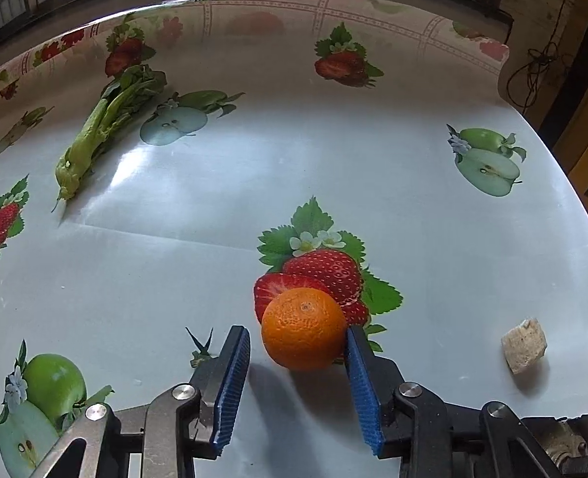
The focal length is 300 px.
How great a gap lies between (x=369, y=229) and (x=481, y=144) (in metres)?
0.16

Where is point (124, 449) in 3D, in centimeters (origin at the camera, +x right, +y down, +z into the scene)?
(-4.8, 5.8, 5.9)

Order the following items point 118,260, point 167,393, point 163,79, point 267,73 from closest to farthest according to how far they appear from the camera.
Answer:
point 167,393 → point 118,260 → point 163,79 → point 267,73

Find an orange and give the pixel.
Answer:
(305, 328)

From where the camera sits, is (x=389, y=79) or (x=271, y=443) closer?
(x=271, y=443)

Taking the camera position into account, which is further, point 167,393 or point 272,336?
point 272,336

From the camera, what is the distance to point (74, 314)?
0.430ft

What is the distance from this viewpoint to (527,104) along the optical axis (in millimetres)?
816

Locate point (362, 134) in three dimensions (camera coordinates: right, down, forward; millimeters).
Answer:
(54, -84, 227)

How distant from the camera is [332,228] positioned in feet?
0.56

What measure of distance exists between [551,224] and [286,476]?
0.23 meters

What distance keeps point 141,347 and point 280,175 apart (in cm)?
13.3

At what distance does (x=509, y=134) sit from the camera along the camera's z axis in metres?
0.23

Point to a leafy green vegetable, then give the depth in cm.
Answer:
(90, 139), 18.4 cm

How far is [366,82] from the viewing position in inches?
11.02

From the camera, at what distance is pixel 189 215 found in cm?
17.3

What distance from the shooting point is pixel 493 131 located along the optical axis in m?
0.24

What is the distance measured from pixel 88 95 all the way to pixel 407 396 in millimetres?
412

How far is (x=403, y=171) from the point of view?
20.4cm
